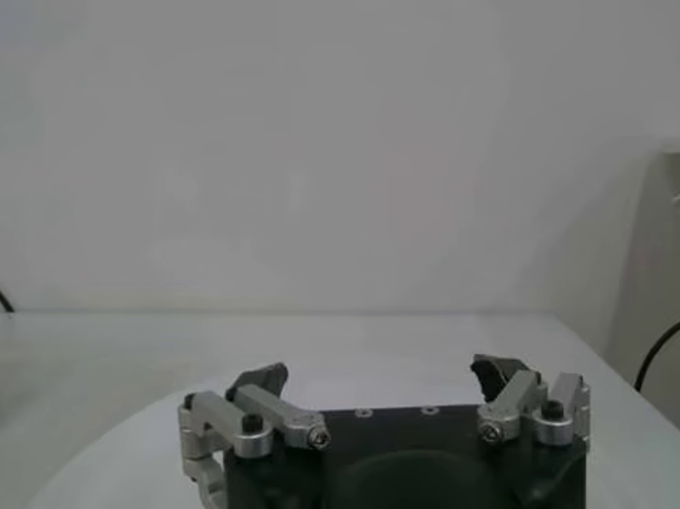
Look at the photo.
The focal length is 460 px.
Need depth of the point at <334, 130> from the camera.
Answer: 54.2 cm.
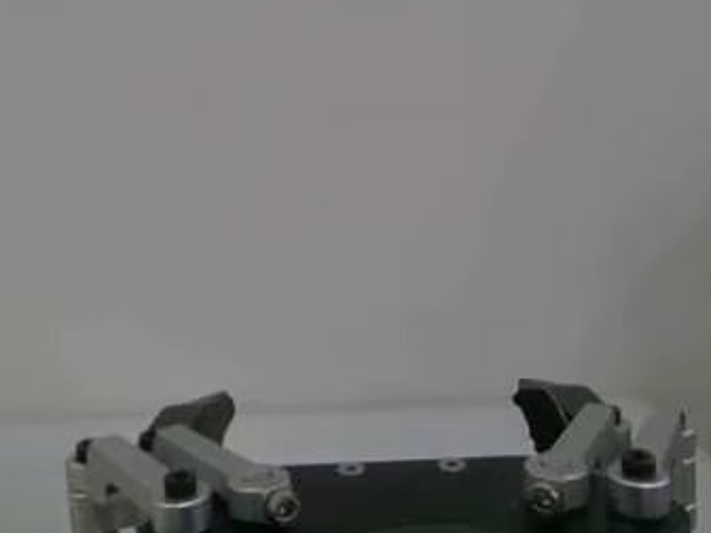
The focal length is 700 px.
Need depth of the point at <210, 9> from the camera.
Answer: 52.2 cm.
